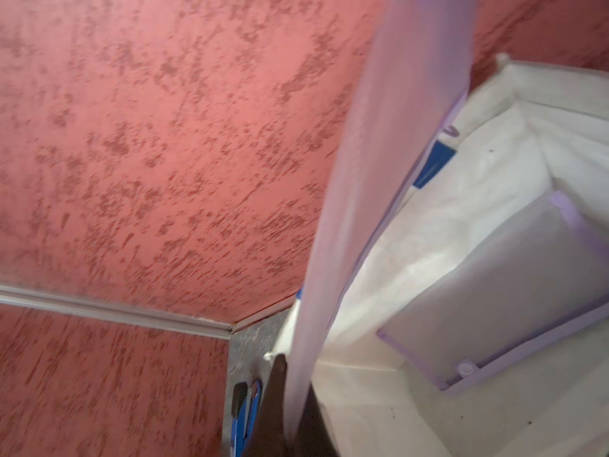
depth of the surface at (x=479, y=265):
304 mm
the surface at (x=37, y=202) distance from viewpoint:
320 mm
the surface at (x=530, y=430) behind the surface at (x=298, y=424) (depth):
216 mm
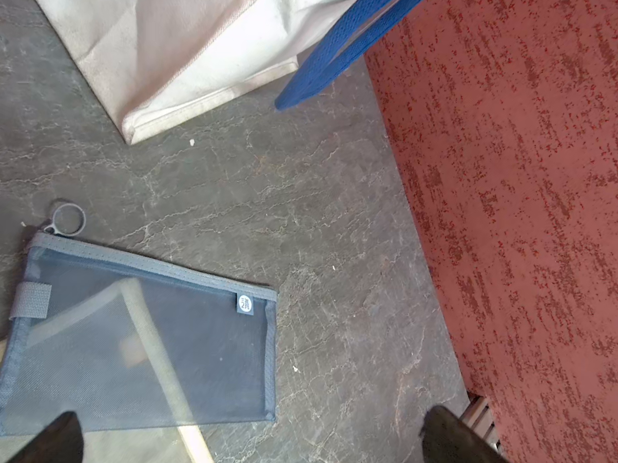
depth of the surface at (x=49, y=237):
212 mm
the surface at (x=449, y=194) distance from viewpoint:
701 mm
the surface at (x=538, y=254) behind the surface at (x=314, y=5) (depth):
393 mm
